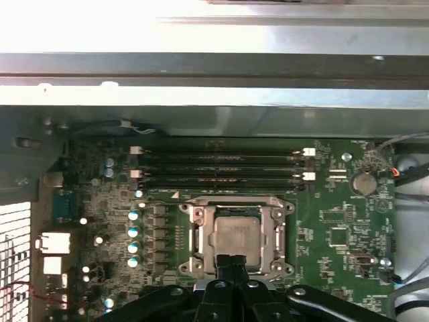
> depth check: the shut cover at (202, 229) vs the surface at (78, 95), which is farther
The shut cover at (202, 229)
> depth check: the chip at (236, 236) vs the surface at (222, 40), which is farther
The surface at (222, 40)
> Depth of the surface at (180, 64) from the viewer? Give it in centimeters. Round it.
9 cm
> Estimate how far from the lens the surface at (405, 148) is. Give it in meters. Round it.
0.25 m
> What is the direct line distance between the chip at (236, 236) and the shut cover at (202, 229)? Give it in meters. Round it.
0.03 m
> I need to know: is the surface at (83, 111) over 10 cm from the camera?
Yes
